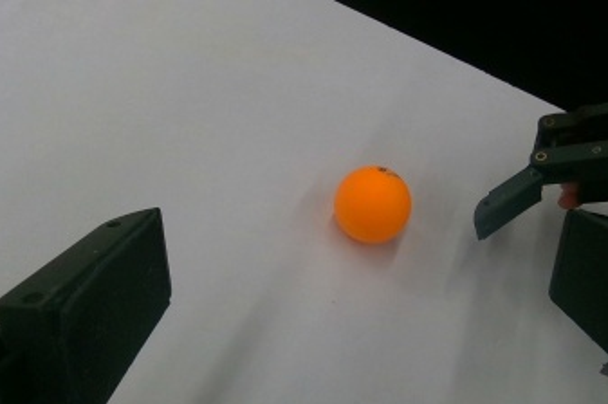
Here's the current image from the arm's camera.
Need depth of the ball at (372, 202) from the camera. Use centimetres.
19.0 cm
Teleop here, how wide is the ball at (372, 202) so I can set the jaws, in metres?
0.038 m
